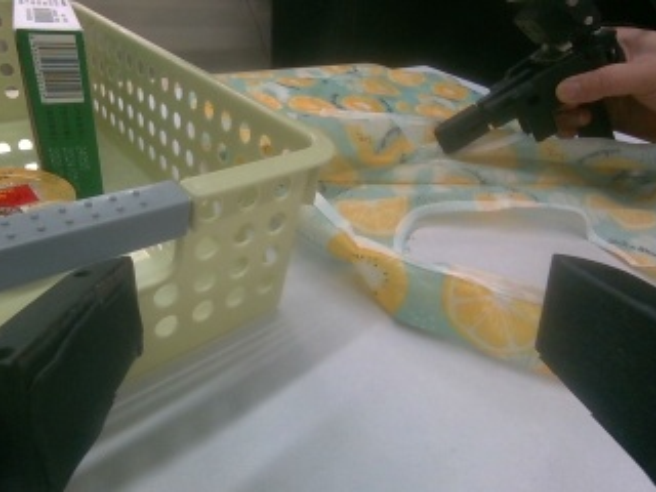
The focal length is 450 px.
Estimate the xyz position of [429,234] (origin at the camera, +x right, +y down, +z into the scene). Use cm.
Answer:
(6.2, -0.7, 28.0)

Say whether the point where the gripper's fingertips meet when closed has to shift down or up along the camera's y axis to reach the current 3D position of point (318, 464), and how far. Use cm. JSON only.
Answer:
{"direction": "down", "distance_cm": 6.7}

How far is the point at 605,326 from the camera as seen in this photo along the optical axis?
0.08m

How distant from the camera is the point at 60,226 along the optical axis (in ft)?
0.31

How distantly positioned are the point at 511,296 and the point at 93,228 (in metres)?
0.17

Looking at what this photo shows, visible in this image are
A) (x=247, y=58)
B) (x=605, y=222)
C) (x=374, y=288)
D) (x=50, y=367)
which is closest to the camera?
(x=50, y=367)

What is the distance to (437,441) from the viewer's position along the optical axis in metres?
0.17

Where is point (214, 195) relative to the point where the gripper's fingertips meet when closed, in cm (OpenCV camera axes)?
(-3.3, -2.2, 0.9)

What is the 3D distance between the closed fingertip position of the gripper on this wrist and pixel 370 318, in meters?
0.10

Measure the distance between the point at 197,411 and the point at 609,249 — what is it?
272mm

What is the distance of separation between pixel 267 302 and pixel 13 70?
27.3 centimetres

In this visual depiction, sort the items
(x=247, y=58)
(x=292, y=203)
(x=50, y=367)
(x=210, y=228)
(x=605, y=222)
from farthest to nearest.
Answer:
1. (x=247, y=58)
2. (x=605, y=222)
3. (x=292, y=203)
4. (x=210, y=228)
5. (x=50, y=367)

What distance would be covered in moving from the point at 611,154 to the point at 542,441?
0.900 feet

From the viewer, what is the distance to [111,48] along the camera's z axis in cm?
27.1

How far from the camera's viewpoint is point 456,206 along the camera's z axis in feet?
1.00

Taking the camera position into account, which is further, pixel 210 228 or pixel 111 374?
pixel 210 228

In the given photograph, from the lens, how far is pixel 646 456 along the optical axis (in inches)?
2.81

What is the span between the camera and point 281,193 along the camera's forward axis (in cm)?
15.9

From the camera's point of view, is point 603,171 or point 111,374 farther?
point 603,171

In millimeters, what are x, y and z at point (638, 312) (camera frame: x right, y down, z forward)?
(48, 10, 72)

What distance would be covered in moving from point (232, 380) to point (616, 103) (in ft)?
1.19

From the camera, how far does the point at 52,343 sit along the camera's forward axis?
6.0cm

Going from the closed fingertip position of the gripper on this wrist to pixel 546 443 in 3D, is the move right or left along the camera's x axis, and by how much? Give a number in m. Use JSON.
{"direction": "right", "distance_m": 0.082}

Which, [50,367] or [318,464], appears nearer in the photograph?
[50,367]

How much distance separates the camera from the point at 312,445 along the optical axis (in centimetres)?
15.6

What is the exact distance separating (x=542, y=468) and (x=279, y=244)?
127 millimetres

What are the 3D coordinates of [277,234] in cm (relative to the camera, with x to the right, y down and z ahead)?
(-2.0, -0.4, 17.1)
